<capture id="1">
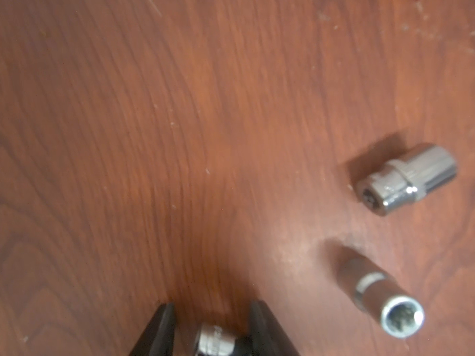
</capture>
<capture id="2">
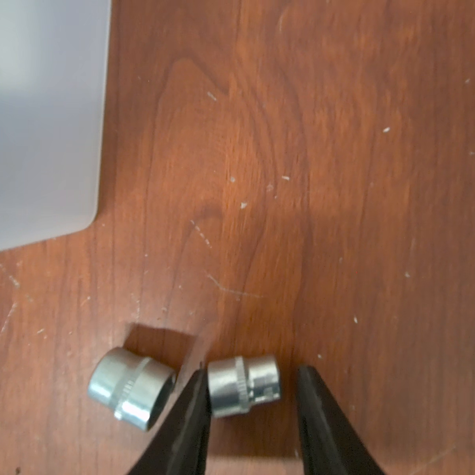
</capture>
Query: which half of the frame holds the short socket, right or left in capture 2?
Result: Left.
